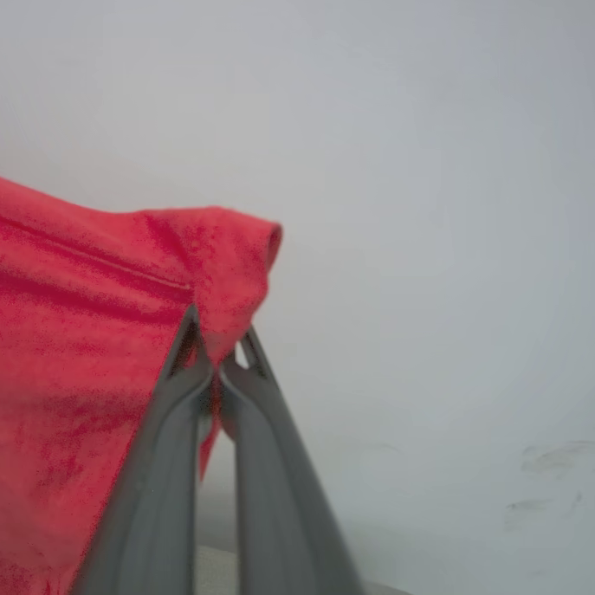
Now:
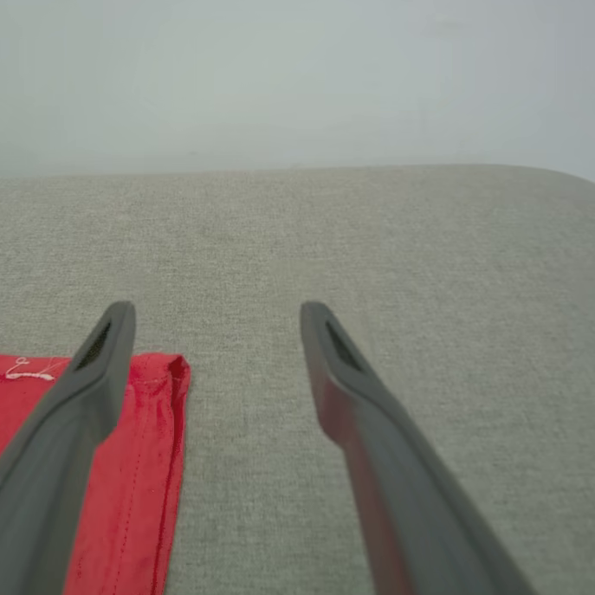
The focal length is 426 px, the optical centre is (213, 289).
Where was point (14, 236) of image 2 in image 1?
out of view
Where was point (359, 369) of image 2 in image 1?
on the gripper
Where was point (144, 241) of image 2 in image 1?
out of view
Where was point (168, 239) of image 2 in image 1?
out of view
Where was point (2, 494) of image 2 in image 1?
on the gripper
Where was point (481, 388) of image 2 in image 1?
out of view
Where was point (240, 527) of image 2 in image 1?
out of view
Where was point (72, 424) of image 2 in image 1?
on the gripper
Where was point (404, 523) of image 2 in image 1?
on the gripper
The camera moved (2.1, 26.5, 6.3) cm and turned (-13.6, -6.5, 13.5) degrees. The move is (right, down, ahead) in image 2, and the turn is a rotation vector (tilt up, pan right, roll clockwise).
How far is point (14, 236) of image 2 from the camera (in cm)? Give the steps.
Same point in image 1: out of view, so can't triangulate
Estimated depth ~ 30.6 cm
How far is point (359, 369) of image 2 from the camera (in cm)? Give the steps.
Same point in image 1: it moves with the camera, so can't triangulate
Estimated depth ~ 8.7 cm
